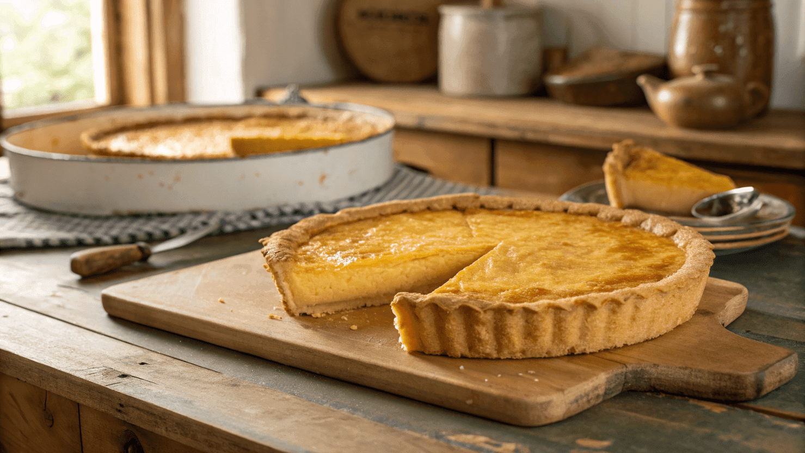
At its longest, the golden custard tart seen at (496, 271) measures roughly 26.6 cm.
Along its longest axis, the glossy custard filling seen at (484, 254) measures 24.2 cm.
